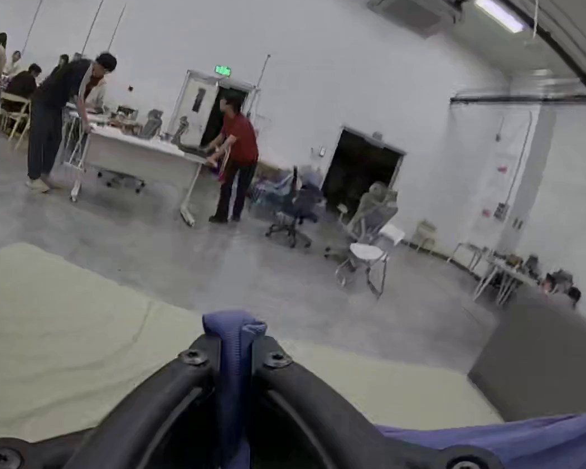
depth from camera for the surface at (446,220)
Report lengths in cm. Approximately 740.4cm
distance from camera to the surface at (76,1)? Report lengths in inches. Approximately 181.2in
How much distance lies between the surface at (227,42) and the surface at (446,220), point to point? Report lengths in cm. Approximately 650.6cm
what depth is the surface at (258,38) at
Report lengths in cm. Approximately 564.1cm
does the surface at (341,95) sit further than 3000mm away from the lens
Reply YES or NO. YES
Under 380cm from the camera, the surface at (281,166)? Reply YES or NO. NO
